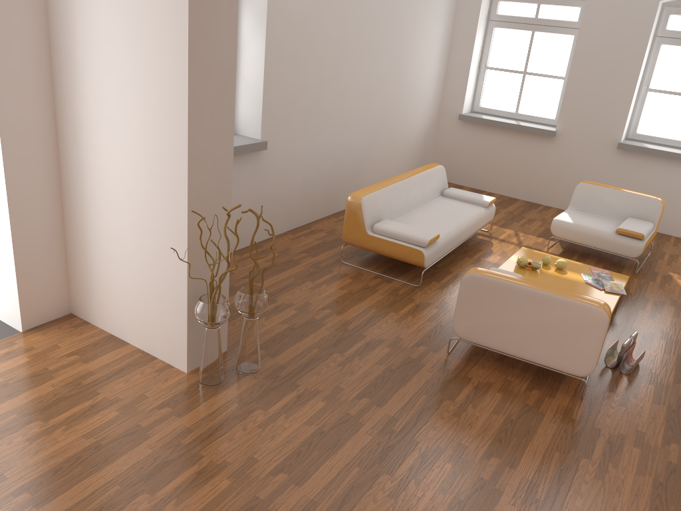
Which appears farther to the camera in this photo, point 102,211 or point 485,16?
point 485,16

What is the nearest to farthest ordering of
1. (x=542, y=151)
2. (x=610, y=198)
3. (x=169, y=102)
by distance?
(x=169, y=102) → (x=610, y=198) → (x=542, y=151)

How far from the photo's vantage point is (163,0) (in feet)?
9.44

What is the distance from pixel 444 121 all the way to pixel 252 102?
402cm

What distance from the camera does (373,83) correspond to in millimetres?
6692

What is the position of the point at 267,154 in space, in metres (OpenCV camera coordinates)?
(-0.67, -0.93, 5.43)

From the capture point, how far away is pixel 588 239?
6039 millimetres

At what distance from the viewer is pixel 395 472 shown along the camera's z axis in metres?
2.96

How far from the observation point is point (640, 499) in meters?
2.95

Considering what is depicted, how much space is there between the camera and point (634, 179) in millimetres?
7361

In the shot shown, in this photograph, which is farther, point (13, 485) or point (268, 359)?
point (268, 359)

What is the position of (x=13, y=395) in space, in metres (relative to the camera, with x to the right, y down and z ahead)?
(-1.78, 0.76, 3.21)

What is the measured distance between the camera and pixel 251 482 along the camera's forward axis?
9.16 feet

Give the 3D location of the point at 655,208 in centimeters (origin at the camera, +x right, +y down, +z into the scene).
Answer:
(331, -49, 619)

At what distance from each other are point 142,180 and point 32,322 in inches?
53.3

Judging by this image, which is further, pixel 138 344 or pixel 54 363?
pixel 138 344

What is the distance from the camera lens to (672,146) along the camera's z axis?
7.35m

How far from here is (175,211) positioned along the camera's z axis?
3231 mm

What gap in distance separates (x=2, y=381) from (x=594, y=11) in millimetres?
7236

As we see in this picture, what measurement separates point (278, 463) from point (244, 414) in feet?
1.38

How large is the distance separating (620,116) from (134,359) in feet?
21.0

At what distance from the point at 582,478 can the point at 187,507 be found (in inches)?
77.8

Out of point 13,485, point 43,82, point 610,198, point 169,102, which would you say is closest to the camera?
point 13,485
